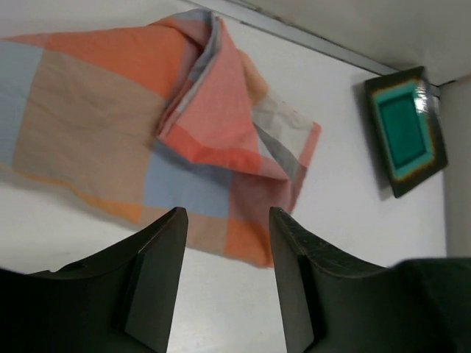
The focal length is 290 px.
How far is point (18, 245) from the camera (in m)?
0.225
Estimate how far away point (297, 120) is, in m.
0.375
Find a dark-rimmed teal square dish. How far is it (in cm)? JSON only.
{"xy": [402, 109], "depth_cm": 51.8}
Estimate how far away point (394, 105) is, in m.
0.507
